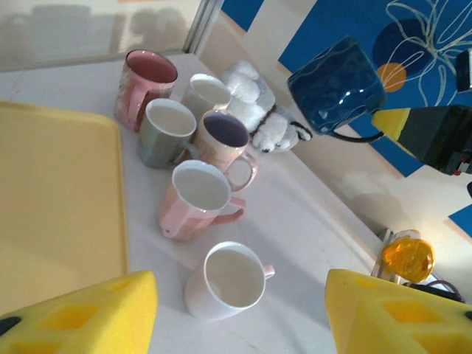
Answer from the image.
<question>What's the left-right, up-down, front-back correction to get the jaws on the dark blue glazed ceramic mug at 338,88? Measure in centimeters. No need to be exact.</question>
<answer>Right 10 centimetres; up 2 centimetres; forward 24 centimetres</answer>
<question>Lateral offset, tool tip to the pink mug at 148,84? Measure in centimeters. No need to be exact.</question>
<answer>Left 14 centimetres</answer>
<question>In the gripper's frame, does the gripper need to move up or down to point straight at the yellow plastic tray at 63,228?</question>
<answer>Down</answer>
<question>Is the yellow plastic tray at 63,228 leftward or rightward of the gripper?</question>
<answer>Left</answer>
